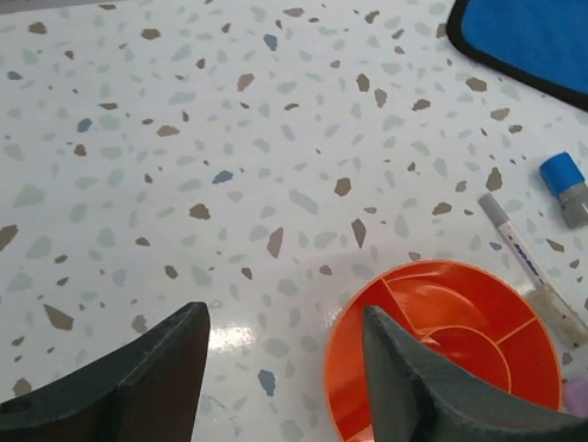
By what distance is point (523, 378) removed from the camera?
0.980 ft

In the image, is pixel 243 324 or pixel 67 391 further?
pixel 243 324

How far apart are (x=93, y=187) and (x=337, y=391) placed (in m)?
0.288

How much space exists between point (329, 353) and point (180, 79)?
0.314m

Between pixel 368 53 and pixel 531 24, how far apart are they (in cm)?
17.1

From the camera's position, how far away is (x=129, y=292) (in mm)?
396

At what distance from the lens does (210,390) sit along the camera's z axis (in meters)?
0.370

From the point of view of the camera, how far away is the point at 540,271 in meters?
0.384

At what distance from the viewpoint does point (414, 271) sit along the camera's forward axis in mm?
310

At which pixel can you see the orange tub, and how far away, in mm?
(458, 340), 280 mm

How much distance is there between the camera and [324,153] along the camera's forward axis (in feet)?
1.428

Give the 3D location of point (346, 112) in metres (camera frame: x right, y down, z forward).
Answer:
(0.051, -0.104, 0.448)

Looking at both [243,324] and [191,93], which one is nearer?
[243,324]

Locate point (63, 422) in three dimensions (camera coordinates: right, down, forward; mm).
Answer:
(-30, 26, 60)

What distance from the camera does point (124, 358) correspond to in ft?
0.316

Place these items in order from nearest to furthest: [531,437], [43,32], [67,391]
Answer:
[531,437], [67,391], [43,32]

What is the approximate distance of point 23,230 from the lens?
41.6 cm

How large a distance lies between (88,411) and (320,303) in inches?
13.00
